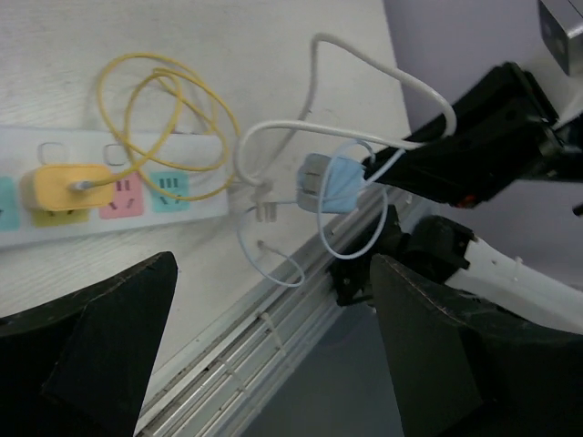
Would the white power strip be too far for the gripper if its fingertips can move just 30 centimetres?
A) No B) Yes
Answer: A
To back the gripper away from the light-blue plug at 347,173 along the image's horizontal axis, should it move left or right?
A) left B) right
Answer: A
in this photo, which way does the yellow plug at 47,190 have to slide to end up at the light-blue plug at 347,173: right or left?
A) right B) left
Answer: A
